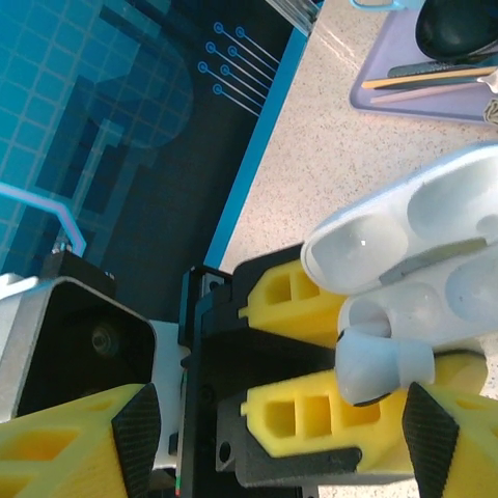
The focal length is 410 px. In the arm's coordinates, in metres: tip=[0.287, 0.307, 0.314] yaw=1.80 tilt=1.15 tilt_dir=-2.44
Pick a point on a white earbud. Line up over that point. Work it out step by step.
White earbud: at (383, 367)
Where the gripper would land: (334, 410)
Offset right in the picture ≈ 0.017 m
Offset up in the picture ≈ 0.008 m
Picture right, in the arm's axes = (cos(yaw), sin(yaw)) = (cos(1.80), sin(1.80)) = (-0.227, 0.974)
Picture up, in the arm's axes = (-sin(yaw), cos(yaw)) = (-0.974, -0.227)
Move = offset right · picture right + offset up · picture up = 0.017 · (-0.227, 0.974) + 0.008 · (-0.974, -0.227) = (-0.012, 0.015) m
Target = tip + move = (0.287, 0.307) + (-0.012, 0.015) = (0.275, 0.322) m
Length of the move = √((-0.012)² + 0.015²) = 0.019 m
Lined up to begin with (within 0.02 m)? 0.019 < 0.02, so yes
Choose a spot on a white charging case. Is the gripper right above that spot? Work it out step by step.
White charging case: at (481, 250)
Where the gripper would land: (334, 410)
Offset right in the picture ≈ 0.044 m
Offset up in the picture ≈ 0.031 m
Picture right, in the arm's axes = (cos(yaw), sin(yaw)) = (cos(1.80), sin(1.80)) = (-0.227, 0.974)
Picture up, in the arm's axes = (-sin(yaw), cos(yaw)) = (-0.974, -0.227)
Move = offset right · picture right + offset up · picture up = 0.044 · (-0.227, 0.974) + 0.031 · (-0.974, -0.227) = (-0.040, 0.036) m
Target = tip + move = (0.287, 0.307) + (-0.040, 0.036) = (0.247, 0.343) m
Length of the move = √((-0.040)² + 0.036²) = 0.054 m
Lined up (within 0.02 m)? 0.054 ≥ 0.02, so no
